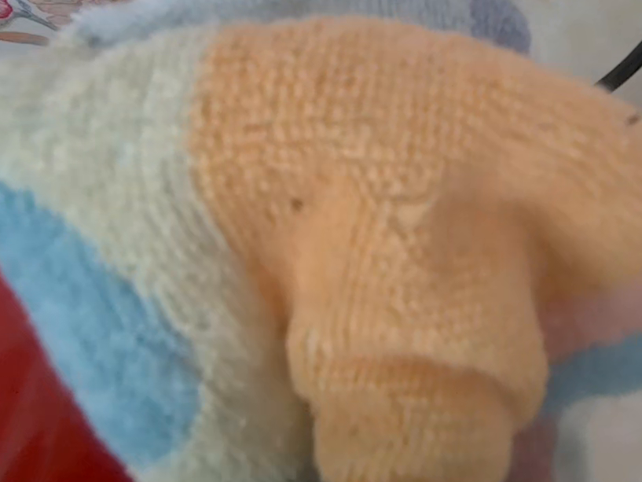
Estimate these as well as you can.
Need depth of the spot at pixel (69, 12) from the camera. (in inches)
17.0 inches.
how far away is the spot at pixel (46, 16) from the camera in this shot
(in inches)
17.4 inches.
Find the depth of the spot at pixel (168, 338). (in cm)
6.8 centimetres.
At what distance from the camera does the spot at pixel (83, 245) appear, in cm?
6.5 centimetres.
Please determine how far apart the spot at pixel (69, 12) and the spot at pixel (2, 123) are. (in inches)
16.9 inches.
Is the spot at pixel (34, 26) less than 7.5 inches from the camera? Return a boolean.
False
